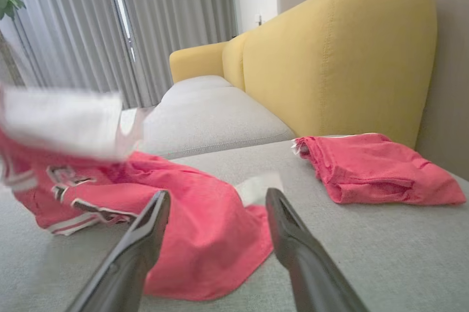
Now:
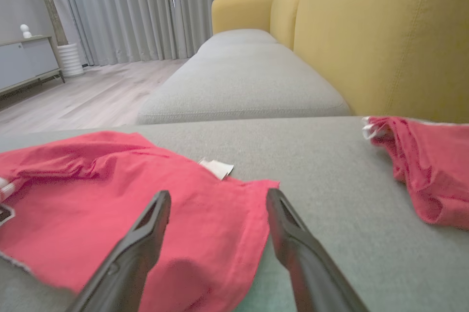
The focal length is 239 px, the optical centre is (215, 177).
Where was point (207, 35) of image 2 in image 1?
[168, 84]
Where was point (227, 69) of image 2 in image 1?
[190, 113]
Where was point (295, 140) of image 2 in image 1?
[247, 162]
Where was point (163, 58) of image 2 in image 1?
[129, 107]
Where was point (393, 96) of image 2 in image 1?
[323, 120]
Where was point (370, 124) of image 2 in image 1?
[296, 143]
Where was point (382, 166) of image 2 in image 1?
[309, 172]
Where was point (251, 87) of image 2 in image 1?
[211, 126]
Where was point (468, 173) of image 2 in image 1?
[357, 166]
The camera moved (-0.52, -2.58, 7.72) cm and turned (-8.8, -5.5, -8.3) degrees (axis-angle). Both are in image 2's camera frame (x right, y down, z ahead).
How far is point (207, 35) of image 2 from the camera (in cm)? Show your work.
Same point in image 1: (168, 84)
Lens distortion: small
Corrected for the turn = (168, 84) rotated by (8.8, 5.5, 8.3) degrees = (206, 36)
Parallax in x = 206 - 207 = -1 px, too small to triangulate
Depth by eye ≈ 320.1 cm
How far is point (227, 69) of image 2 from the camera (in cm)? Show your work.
Same point in image 1: (190, 113)
Lens distortion: small
Corrected for the turn = (190, 113) rotated by (8.8, 5.5, 8.3) degrees = (225, 71)
Parallax in x = 225 - 227 = -2 px, too small to triangulate
Depth by eye ≈ 78.4 cm
